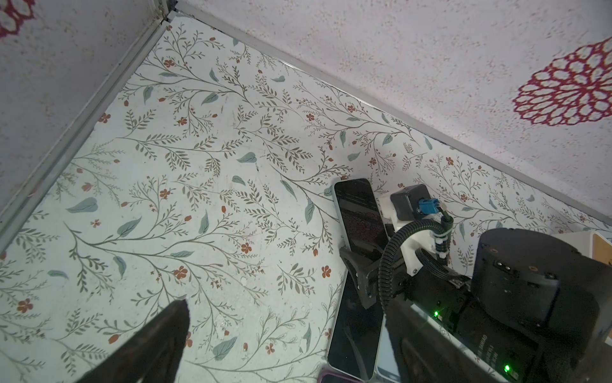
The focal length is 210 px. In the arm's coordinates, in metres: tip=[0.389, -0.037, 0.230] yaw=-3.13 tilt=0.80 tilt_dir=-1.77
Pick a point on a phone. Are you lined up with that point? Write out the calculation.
Phone: pixel (355, 334)
Going straight down, the gripper lands at: (251, 279)
Error right in the picture ≈ 0.152 m
Error up in the picture ≈ -0.073 m
Picture right, in the arm's axes = (cos(yaw), sin(yaw)) = (cos(-3.13), sin(-3.13)) = (-1.000, -0.012)
Picture up, in the arm's axes = (-sin(yaw), cos(yaw)) = (0.012, -1.000)
Move = error right × picture right + error up × picture up = 0.152 × (-1.000, -0.012) + (-0.073) × (0.012, -1.000) = (-0.153, 0.071) m
Target = tip + move = (0.389, -0.037) + (-0.153, 0.071) = (0.236, 0.034) m
Length of the move = √((-0.153)² + 0.071²) = 0.169 m
Lined up (within 0.02 m)? 0.169 ≥ 0.02, so no
